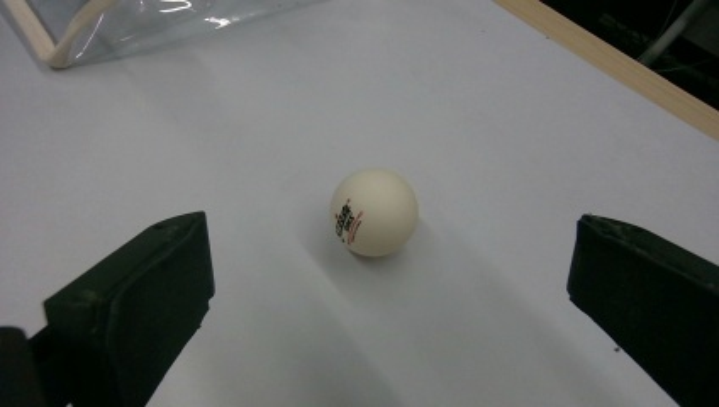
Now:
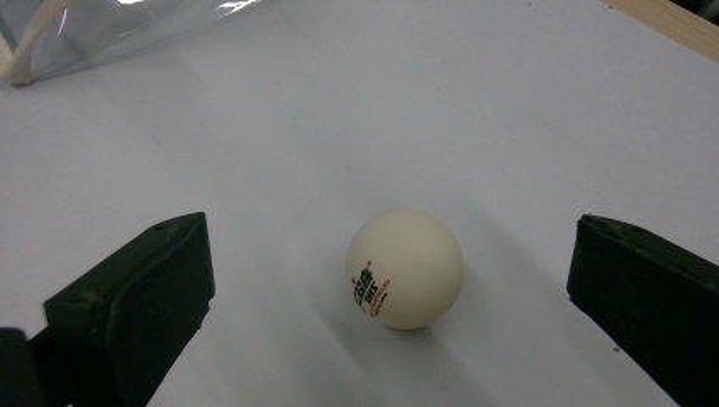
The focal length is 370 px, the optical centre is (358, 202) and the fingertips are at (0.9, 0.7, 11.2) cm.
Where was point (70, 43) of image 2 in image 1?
[100, 38]
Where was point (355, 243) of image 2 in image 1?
[337, 190]
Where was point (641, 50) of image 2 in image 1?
[570, 72]
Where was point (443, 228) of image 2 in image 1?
[404, 183]
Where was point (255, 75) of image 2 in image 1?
[257, 73]
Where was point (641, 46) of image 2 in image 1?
[570, 70]
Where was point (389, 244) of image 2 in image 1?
[363, 188]
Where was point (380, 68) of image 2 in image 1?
[361, 73]
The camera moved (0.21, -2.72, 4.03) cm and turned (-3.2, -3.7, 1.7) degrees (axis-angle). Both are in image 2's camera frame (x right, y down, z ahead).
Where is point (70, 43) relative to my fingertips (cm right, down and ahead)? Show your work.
Same point in image 1: (100, 38)
Lens distortion: small
With the camera's turn undone = (100, 38) rotated by (3.2, 3.7, -1.7) degrees = (123, 28)
Shift in x = 123 − 70 = 53 px
Pixels from centre = 123 − 358 = -235 px
Depth = (focal length × move right − pixels from centre × move ahead) ÷ shift = (370 × 0.21 − (-235) × 4.03) ÷ 53 = (77.7 − (-947.05)) ÷ 53 = 1024.75 ÷ 53 = 19.3 cm
Right of the camera ≈ -15.2 cm
Down from the camera ≈ -8.4 cm
From the fingertips = (right, down, depth) − fingertips = (-15.2, -8.4, 19.3) − (0.9, 0.7, 11.2) = (-16.1, -9.1, 8.1) cm
Between the fingers? no
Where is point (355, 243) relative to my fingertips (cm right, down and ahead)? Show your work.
Same point in image 1: (337, 190)
Lens distortion: small
With the camera's turn undone = (337, 190) rotated by (3.2, 3.7, -1.7) degrees = (360, 170)
Shift in y = 170 − 243 = -73 px
Pixels from centre = 170 − 202 = -32 px
Depth = (focal length × move down − pixels from centre × move ahead) ÷ shift = (370 × (-2.72) − (-32) × 4.03) ÷ (-73) = (-1006.4 − (-128.96)) ÷ (-73) = -877.44 ÷ (-73) = 12.0 cm
Right of the camera = (x − centre x) × depth ÷ focal length = (355 − 358) × 12.0 ÷ 370 = -0.1 cm
Down from the camera = (y − centre y) × depth ÷ focal length = (243 − 202) × 12.0 ÷ 370 = 1.3 cm
From the fingertips = (right, down, depth) − fingertips = (-0.1, 1.3, 12.0) − (0.9, 0.7, 11.2) = (-1.0, 0.6, 0.8) cm
Between the fingers? maybe
